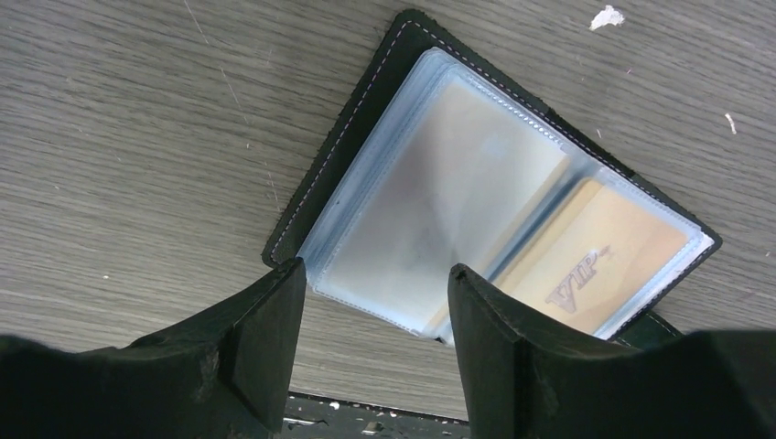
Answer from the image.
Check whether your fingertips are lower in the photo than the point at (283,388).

no

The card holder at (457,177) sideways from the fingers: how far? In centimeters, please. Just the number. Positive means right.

2.9

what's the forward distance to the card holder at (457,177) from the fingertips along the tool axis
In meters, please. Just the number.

0.018

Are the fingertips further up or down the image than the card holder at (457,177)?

down

